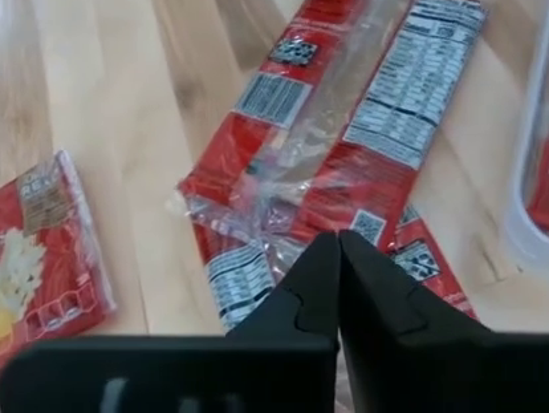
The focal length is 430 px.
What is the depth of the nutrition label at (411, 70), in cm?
21.2
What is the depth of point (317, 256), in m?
0.09
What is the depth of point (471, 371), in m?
0.04
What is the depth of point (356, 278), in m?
0.08
